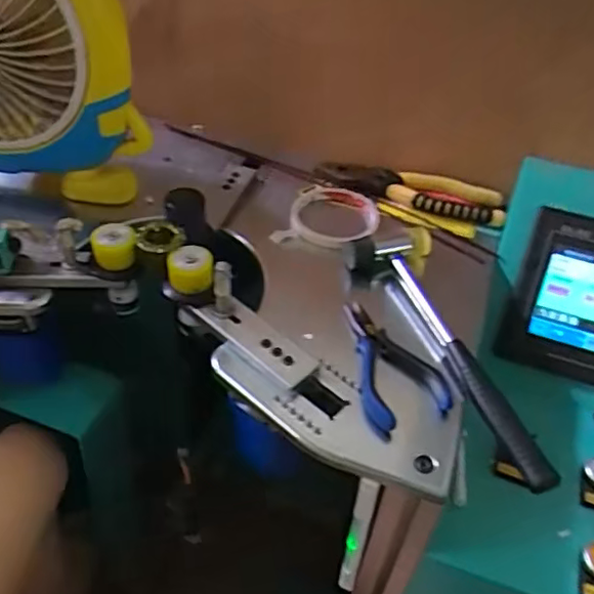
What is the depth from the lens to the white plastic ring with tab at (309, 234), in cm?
62.4
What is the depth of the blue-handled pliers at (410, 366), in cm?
49.8
